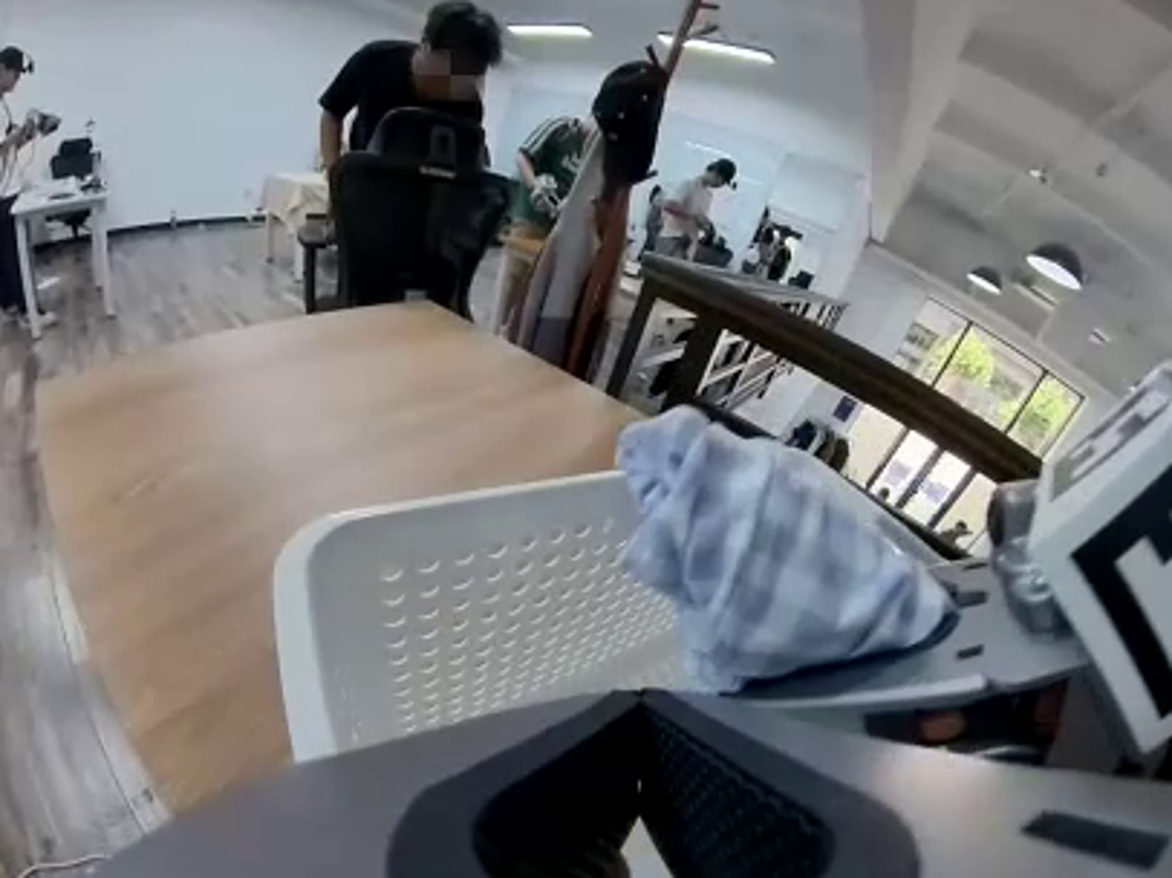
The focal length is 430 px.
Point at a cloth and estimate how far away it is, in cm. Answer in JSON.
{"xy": [775, 564], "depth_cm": 13.1}
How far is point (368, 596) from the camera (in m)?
0.154
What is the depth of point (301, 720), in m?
0.081
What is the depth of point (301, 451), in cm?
43.5
